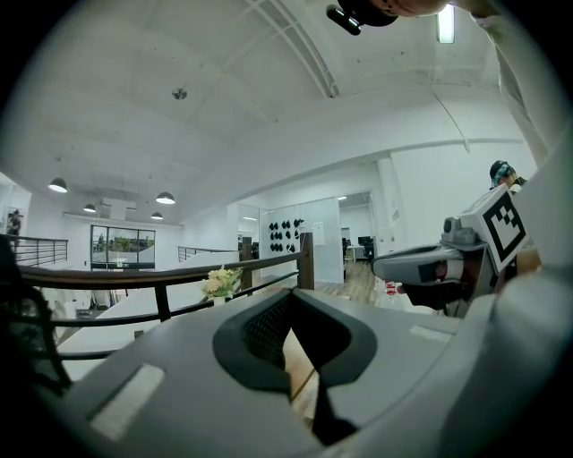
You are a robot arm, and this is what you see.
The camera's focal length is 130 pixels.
Is the gap between the camera and the point at x=304, y=116 smaller than 3 m?
yes

Tell me if the point at x=174, y=179 is beyond 2 m from the camera.
yes

What's the camera depth reading for the point at x=227, y=125?
2.36 m

Could you check which is nearer to the camera, the point at x=359, y=145 or the point at x=389, y=318?
the point at x=389, y=318

How far away does the point at x=197, y=138 sit from the point where this was shot?
2.46 m

The point at x=288, y=114: less than 4 m from camera?
yes

